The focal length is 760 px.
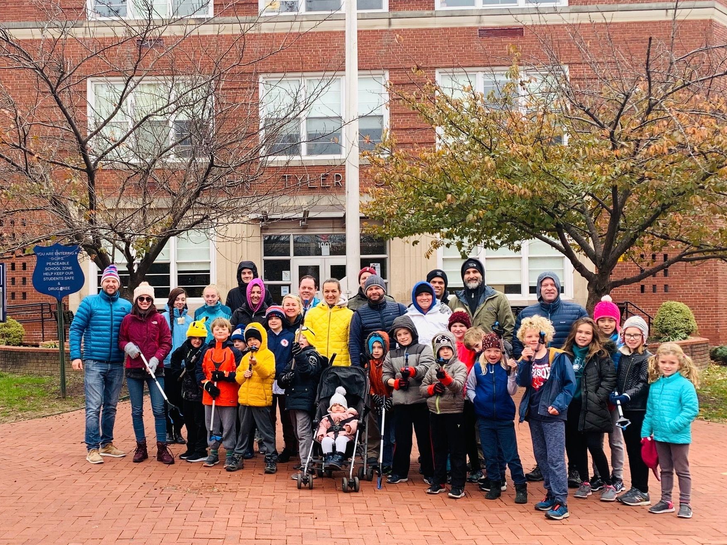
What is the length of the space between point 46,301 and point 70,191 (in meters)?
8.58

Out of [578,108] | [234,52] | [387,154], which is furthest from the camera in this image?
[234,52]

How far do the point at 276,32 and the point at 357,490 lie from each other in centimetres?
1294

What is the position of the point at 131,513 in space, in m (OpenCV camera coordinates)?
(-1.94, 2.02, 6.34)

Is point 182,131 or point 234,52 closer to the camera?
point 182,131

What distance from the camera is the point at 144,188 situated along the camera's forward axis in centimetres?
1059

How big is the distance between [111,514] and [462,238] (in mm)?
7646

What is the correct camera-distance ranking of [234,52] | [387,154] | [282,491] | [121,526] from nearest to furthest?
[121,526] → [282,491] → [387,154] → [234,52]

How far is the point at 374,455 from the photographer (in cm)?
792

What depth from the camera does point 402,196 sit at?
12.0m

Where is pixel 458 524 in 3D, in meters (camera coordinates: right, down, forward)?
(0.78, 2.06, 6.19)

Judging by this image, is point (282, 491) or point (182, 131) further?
point (182, 131)

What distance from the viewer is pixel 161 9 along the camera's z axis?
58.1 ft

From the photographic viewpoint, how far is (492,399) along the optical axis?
682 centimetres

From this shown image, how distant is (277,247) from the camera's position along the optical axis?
740 inches

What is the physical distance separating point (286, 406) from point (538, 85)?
7468 millimetres

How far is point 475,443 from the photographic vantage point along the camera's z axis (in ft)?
24.7

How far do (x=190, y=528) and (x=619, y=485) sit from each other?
3939 millimetres

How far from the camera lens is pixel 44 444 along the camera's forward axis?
30.0 feet

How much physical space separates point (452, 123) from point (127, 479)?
6.95 m

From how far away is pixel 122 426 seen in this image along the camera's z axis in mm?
10459

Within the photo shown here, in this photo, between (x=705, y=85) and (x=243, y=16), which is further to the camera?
(x=243, y=16)

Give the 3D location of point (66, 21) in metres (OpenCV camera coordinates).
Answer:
(-4.15, -3.51, 10.58)
